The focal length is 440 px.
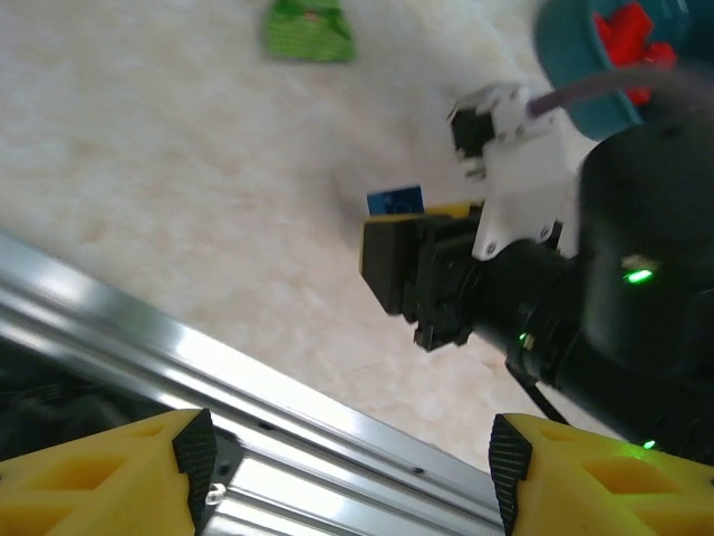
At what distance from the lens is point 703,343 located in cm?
12.0

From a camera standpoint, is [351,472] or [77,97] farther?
[351,472]

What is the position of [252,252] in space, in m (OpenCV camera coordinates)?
(-0.066, -0.013, 0.298)

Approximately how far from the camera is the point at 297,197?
12.19 inches

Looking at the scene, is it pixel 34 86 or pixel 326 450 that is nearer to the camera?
pixel 34 86

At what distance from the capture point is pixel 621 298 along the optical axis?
12.3cm

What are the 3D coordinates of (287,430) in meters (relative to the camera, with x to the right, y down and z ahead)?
(-0.045, 0.115, 0.319)

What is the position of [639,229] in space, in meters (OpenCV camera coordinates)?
(0.072, -0.011, 0.109)

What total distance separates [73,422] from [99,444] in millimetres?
97

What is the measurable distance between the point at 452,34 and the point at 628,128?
27.1 centimetres

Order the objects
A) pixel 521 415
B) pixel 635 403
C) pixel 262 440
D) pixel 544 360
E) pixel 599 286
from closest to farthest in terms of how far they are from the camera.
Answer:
pixel 521 415 < pixel 599 286 < pixel 635 403 < pixel 544 360 < pixel 262 440

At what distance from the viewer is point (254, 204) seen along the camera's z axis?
29.7 centimetres

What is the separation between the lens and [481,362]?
389 mm

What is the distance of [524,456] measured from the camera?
3.05 inches

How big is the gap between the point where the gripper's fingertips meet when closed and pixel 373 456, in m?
0.279

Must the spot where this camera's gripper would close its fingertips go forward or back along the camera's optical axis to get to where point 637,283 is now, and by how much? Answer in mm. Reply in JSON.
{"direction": "forward", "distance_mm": 22}

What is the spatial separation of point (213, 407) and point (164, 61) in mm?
224

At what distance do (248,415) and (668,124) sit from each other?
0.931 feet

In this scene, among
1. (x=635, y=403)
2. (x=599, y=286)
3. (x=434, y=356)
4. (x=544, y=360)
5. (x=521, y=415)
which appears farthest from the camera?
(x=434, y=356)

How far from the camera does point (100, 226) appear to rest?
0.259 meters

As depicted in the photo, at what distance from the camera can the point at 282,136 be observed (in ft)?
0.994

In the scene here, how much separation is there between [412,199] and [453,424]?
0.207 m

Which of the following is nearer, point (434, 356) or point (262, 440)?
point (262, 440)

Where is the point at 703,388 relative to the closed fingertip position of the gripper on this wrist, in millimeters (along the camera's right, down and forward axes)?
(109, 2, 40)

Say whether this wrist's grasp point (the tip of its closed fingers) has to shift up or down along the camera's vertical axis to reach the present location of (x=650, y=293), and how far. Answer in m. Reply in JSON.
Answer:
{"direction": "up", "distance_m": 0.029}

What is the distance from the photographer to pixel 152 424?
0.267ft

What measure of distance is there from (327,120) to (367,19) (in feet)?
0.277
